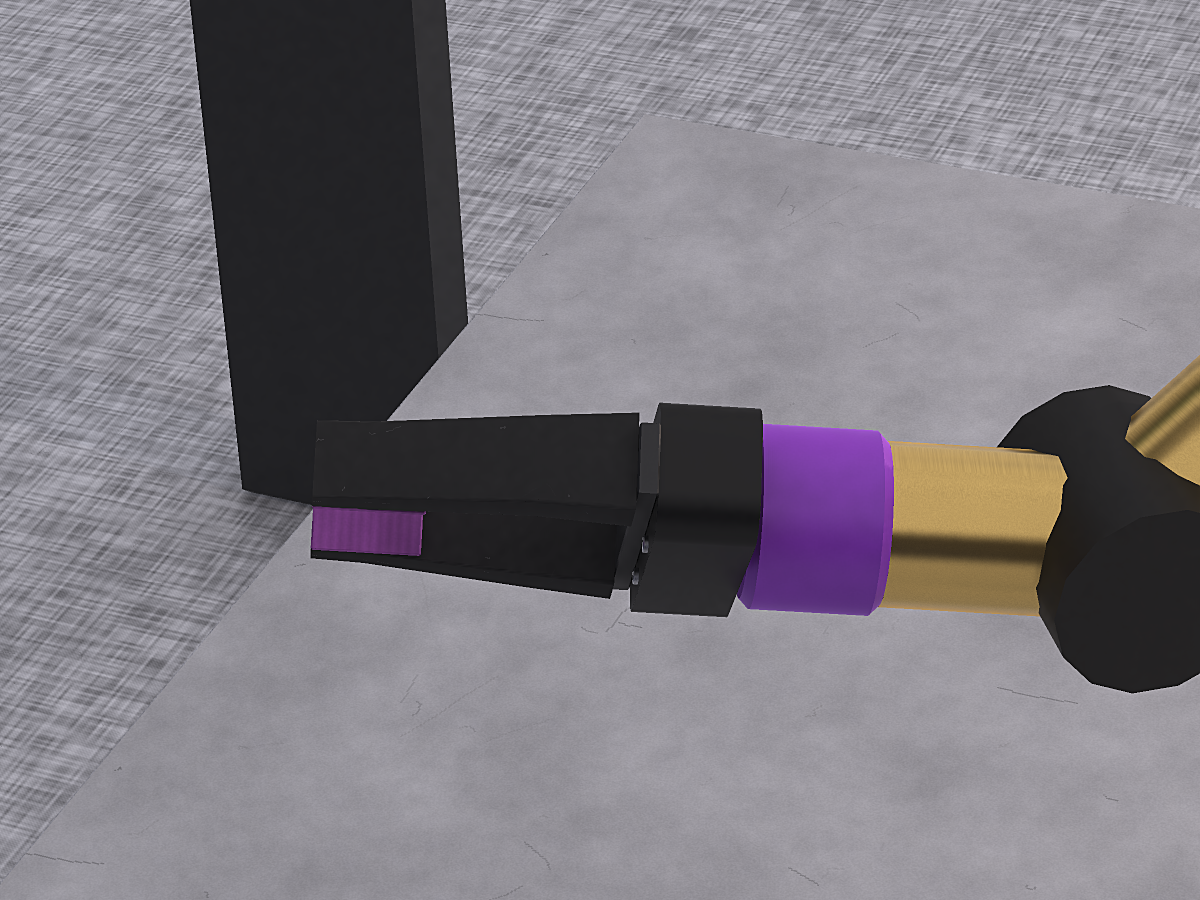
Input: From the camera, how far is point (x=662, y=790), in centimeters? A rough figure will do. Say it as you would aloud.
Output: one hundred forty-nine centimetres
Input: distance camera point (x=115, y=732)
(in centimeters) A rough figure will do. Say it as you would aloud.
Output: two hundred sixty-two centimetres
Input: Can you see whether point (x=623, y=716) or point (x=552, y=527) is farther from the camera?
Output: point (x=623, y=716)
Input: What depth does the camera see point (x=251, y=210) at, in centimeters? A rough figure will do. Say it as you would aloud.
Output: two hundred seventy centimetres
